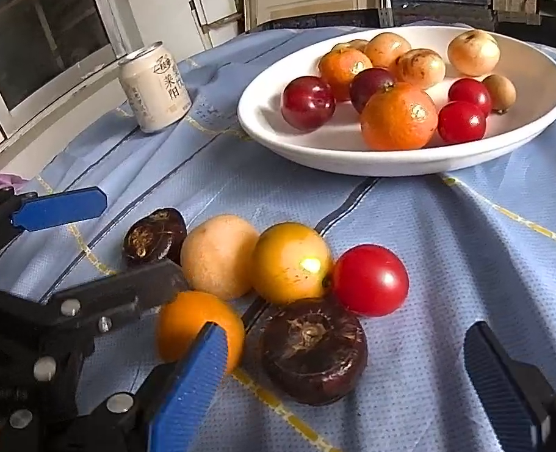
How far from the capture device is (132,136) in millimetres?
419

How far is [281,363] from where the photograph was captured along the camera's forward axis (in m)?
0.130

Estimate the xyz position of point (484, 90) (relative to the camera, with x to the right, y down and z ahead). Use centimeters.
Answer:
(13.2, -9.1, 20.7)

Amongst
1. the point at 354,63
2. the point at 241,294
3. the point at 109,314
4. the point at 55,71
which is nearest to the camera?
the point at 109,314

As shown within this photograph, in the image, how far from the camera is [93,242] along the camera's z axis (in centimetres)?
27.3

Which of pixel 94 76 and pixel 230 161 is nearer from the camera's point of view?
pixel 230 161

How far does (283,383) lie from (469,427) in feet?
0.228

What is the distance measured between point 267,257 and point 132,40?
151.3 centimetres

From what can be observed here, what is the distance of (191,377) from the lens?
93 millimetres

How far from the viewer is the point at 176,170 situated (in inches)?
12.33

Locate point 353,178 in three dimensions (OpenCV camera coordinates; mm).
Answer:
(47, -30, 232)

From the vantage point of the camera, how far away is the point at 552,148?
196mm

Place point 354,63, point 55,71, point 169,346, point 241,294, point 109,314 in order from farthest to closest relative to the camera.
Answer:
point 55,71 > point 354,63 > point 241,294 > point 169,346 > point 109,314

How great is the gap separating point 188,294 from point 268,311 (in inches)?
1.63

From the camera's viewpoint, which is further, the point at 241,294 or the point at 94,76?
the point at 94,76

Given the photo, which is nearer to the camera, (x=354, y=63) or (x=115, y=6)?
(x=354, y=63)

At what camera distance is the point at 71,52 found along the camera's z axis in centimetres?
119.5

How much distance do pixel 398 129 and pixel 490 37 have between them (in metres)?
0.171

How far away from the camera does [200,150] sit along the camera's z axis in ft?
1.075

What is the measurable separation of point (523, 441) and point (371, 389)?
0.078 m

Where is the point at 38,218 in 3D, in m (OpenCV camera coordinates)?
(-0.137, -0.004, 0.181)

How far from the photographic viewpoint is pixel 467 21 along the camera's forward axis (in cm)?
109.7

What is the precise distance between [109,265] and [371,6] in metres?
1.328
